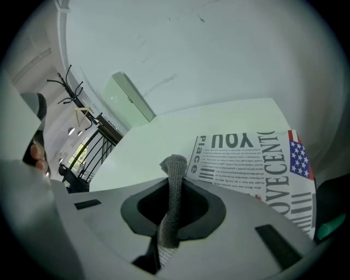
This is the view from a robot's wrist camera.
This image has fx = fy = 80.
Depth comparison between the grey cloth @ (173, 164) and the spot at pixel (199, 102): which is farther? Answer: The spot at pixel (199, 102).
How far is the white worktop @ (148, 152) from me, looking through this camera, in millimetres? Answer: It's 275 millimetres away.
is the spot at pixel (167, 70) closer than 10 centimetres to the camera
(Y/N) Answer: N
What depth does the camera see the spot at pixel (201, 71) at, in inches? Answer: Approximately 8.2 inches.
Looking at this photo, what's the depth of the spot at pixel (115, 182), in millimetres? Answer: The camera is 260 millimetres from the spot at pixel (115, 182).
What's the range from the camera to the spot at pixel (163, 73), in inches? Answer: Its depth is about 10.4 inches.
